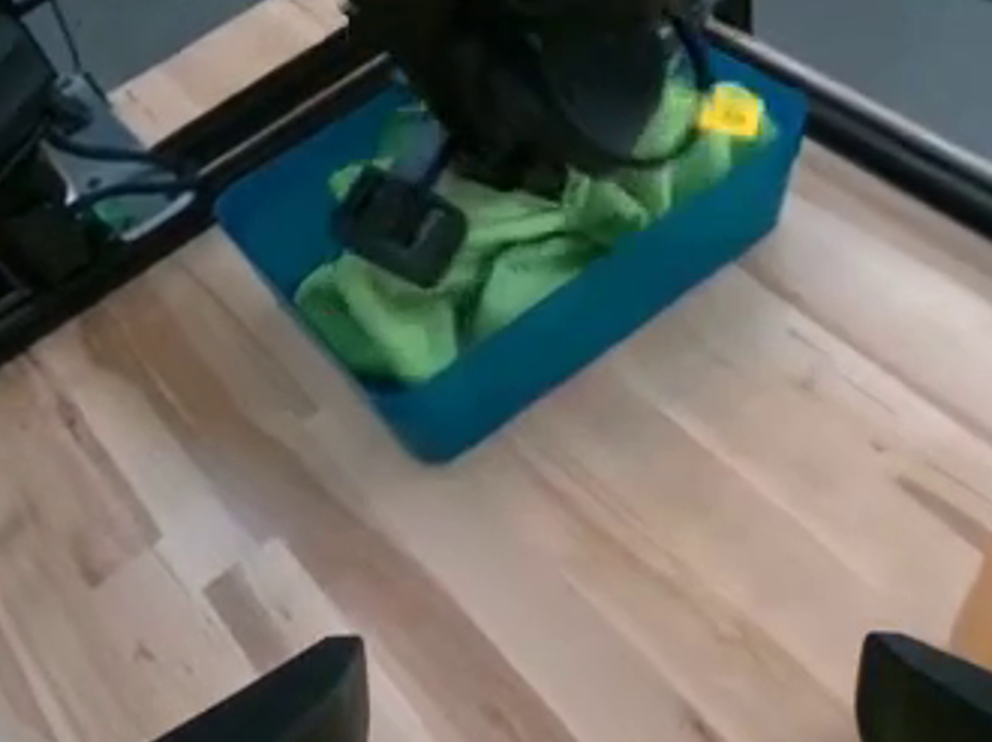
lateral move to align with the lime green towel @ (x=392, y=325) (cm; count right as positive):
-8
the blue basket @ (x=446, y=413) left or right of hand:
left
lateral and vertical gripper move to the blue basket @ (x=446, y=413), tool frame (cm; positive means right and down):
[-5, 6]
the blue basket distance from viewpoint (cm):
45
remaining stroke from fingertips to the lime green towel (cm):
34
